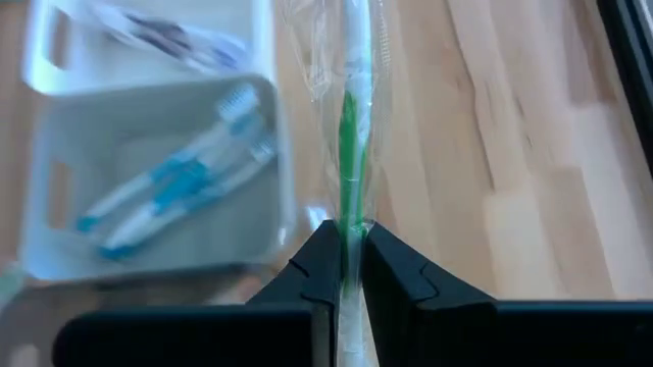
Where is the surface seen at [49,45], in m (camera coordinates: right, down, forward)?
(-0.241, -0.118, 0.287)

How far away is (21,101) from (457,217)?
0.47 m

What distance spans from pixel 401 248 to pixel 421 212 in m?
0.22

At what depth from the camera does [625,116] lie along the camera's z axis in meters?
0.29

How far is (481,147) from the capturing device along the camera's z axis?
11.66 inches

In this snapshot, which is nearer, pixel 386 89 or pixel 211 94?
pixel 211 94

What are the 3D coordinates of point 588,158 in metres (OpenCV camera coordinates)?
(0.227, -0.019, 0.284)

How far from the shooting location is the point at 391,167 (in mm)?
301

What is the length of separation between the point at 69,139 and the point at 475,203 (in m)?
0.35

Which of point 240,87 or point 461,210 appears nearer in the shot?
point 240,87

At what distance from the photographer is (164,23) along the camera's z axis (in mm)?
286

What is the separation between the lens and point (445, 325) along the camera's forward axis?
2.00 inches

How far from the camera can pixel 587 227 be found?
10.71 inches

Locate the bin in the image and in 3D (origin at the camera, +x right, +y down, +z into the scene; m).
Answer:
(153, 184), at (-0.138, 0.003, 0.266)

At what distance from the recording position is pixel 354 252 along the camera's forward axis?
92 mm

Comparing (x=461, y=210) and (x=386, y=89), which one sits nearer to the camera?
(x=461, y=210)

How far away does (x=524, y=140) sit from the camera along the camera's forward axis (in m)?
0.29

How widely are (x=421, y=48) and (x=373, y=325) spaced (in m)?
0.30

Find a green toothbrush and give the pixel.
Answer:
[350, 143]
